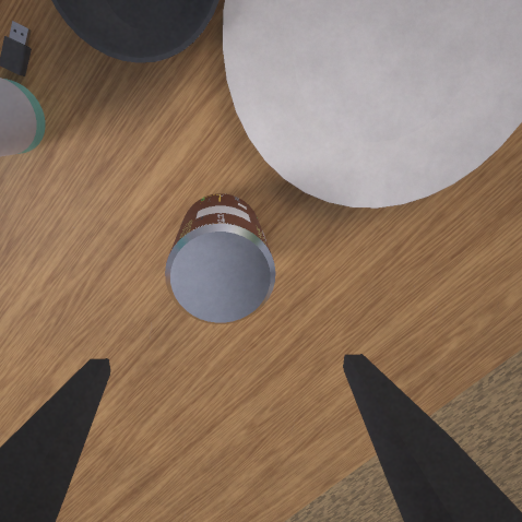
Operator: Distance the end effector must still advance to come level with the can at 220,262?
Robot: around 86 millimetres
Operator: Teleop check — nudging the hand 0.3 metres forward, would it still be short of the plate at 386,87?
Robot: no
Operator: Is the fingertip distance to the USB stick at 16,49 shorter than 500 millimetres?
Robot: yes
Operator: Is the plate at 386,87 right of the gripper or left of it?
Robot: right
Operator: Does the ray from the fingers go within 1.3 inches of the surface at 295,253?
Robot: no
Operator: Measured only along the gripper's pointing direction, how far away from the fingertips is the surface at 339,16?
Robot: around 193 millimetres
